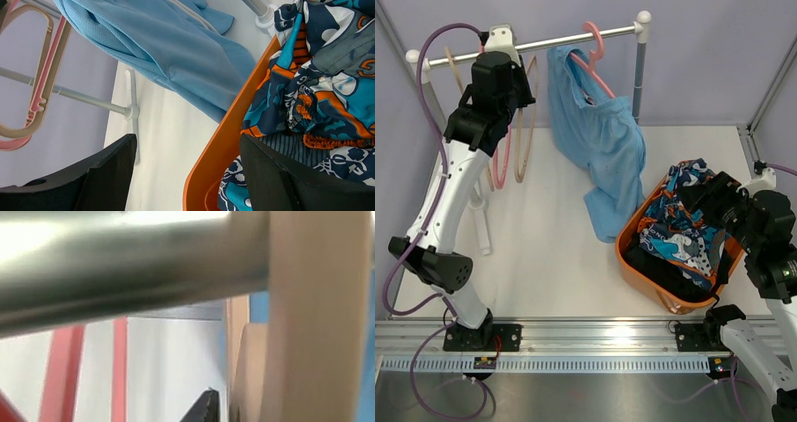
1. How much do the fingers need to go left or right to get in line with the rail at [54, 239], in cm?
Approximately 2.1cm to the left.
